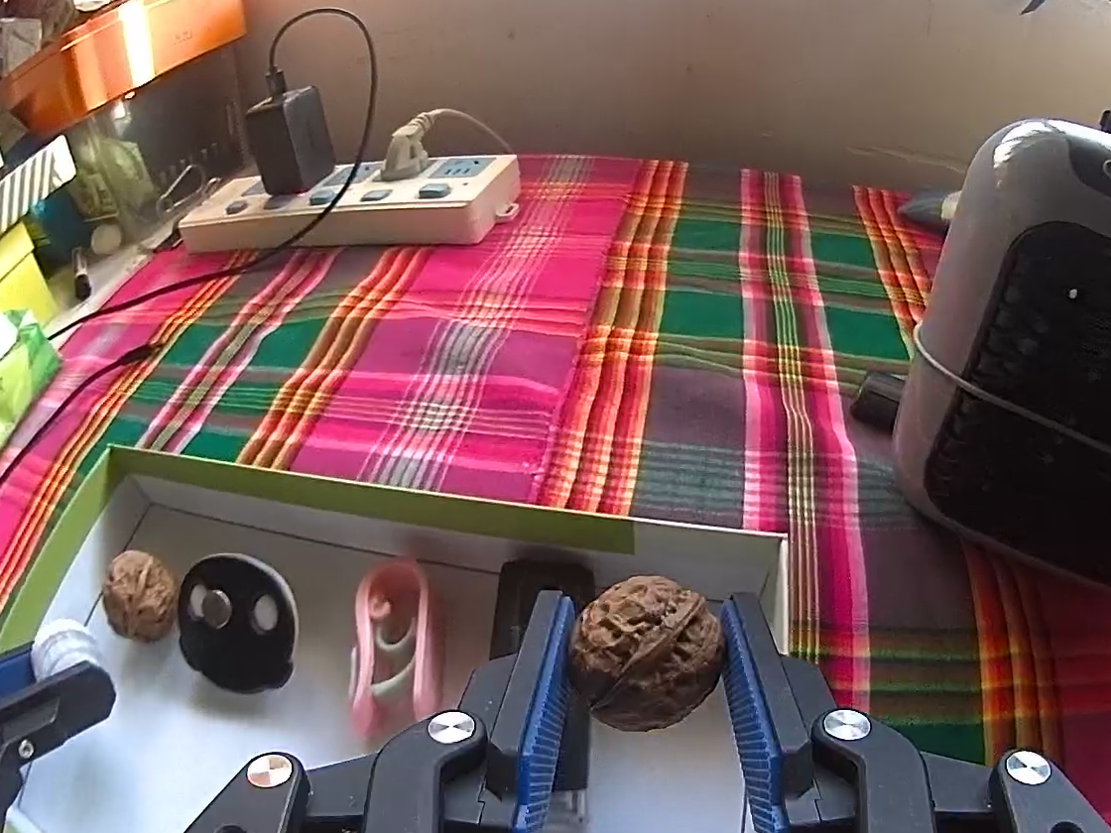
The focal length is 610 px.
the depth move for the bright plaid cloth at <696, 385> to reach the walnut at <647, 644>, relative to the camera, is closer
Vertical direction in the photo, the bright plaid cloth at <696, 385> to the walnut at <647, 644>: down.
